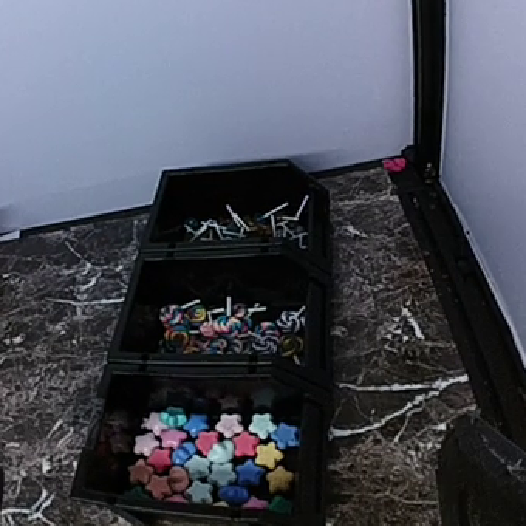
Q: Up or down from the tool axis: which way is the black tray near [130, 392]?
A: down
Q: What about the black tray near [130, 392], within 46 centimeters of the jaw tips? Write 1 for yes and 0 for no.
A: 1
